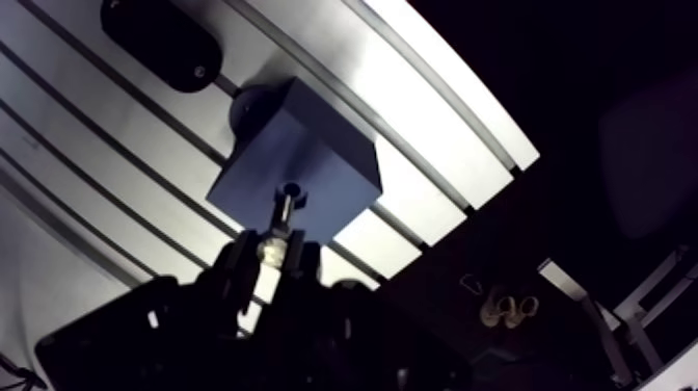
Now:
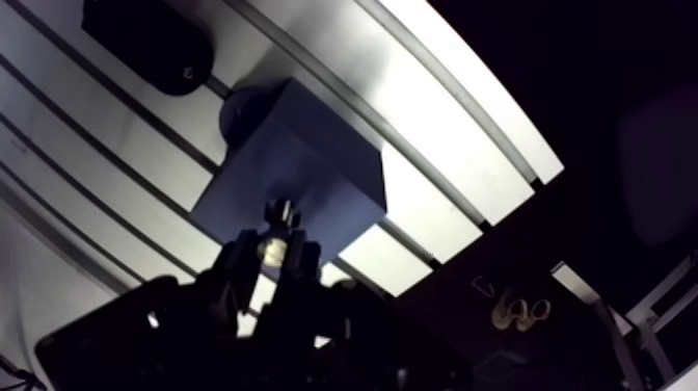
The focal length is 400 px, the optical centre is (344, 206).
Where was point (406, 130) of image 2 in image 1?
[396, 123]
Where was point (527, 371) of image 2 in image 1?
[517, 368]
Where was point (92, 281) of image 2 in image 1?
[101, 273]
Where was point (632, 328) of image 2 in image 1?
[620, 323]
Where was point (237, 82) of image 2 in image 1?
[245, 81]
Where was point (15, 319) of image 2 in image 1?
[18, 316]
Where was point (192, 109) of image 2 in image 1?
[201, 105]
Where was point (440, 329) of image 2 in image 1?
[430, 327]
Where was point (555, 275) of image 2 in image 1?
[541, 272]
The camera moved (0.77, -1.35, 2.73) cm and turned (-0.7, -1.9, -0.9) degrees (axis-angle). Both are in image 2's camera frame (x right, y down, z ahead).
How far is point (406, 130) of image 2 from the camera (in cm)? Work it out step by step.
Same point in image 1: (396, 123)
Lens distortion: small
Corrected for the turn = (396, 123) rotated by (0.7, 1.9, 0.9) degrees = (411, 118)
Shift in y = 118 - 130 = -12 px
Pixels from centre = 118 - 206 = -88 px
Depth = (focal length * move down - pixels from centre * move ahead) / shift = (400 * (-1.35) - (-88) * 2.73) / (-12) = (-540 - (-240.24)) / (-12) = -299.76 / (-12) = 25.0 cm
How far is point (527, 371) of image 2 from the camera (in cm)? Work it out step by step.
Same point in image 1: (517, 368)
Lens distortion: too large to triangulate
Depth by eye ~ 200.2 cm
